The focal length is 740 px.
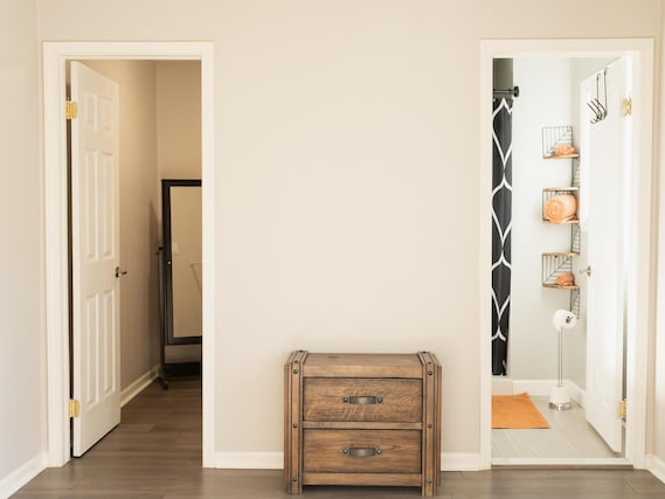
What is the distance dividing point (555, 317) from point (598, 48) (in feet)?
6.38

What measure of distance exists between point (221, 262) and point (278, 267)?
0.29m

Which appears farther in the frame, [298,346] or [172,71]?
[172,71]

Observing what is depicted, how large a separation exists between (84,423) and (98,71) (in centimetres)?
218

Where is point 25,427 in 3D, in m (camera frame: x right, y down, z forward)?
(-1.50, 0.86, 3.64)

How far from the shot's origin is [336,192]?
12.5 ft

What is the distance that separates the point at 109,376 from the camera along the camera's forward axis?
443 cm

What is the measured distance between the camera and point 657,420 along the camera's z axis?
3738 millimetres

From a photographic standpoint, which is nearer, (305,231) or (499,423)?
(305,231)

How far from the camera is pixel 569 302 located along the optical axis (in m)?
5.36

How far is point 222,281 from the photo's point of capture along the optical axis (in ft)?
12.6

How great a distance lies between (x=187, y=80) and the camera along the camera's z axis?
6038mm

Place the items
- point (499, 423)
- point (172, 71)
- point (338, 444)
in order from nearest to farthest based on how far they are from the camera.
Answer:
point (338, 444) < point (499, 423) < point (172, 71)

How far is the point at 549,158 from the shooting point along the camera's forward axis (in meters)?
5.25

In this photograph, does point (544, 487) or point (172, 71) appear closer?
point (544, 487)

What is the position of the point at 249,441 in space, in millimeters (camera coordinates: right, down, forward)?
(-430, 994, 3864)

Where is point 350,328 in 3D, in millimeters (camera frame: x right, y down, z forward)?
(90, 409, 3827)

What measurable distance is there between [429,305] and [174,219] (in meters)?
2.67

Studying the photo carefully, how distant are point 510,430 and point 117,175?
286 cm

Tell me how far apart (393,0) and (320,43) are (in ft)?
1.39

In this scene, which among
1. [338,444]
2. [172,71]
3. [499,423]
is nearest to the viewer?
[338,444]

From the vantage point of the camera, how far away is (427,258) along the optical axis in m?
3.80

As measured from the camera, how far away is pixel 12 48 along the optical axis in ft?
11.5
